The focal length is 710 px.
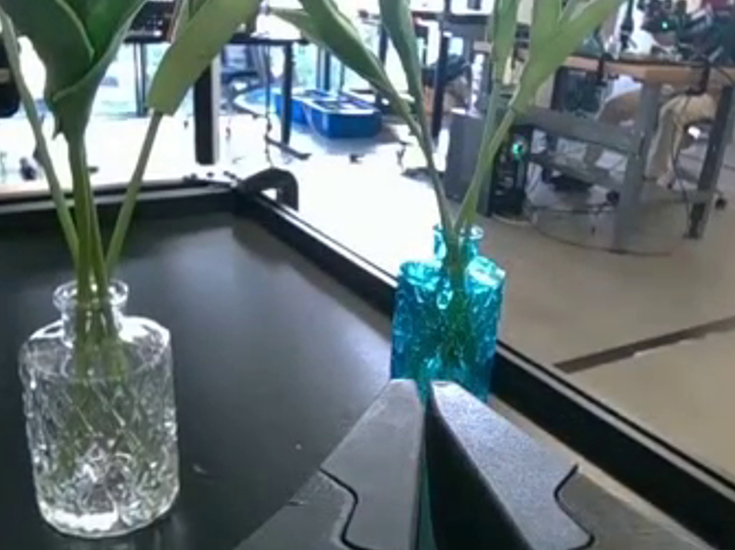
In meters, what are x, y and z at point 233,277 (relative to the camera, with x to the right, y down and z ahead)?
(-0.114, 0.002, 0.609)

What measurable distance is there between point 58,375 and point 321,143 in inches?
182.68

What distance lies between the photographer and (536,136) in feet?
12.431

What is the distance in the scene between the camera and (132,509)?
1.032 ft

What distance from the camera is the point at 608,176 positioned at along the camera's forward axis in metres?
3.436

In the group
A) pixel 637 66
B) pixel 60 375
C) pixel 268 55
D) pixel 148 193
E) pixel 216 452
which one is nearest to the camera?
pixel 60 375

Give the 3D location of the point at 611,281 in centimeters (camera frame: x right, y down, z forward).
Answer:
(99.0, 2.7, 290.1)

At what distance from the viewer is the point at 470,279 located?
0.407m

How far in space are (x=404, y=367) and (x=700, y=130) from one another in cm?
366.6

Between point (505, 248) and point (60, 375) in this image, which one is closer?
point (60, 375)

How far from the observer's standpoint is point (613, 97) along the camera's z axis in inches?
131.36

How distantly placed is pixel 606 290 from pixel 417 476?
9.541 ft

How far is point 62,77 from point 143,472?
0.174m

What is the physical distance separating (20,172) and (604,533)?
92.91 inches

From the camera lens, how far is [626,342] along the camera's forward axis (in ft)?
7.873

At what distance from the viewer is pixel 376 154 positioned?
4.668 meters

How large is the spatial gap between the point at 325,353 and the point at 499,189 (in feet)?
10.767

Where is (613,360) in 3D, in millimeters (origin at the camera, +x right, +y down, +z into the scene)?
(787, 274, 2279)

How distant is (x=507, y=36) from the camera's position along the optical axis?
397 mm

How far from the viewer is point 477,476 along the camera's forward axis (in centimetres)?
7.4

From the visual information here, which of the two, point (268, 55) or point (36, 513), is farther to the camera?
point (268, 55)

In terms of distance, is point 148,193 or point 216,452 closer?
point 216,452

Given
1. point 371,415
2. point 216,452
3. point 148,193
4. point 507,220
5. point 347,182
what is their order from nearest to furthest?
point 371,415, point 216,452, point 148,193, point 507,220, point 347,182
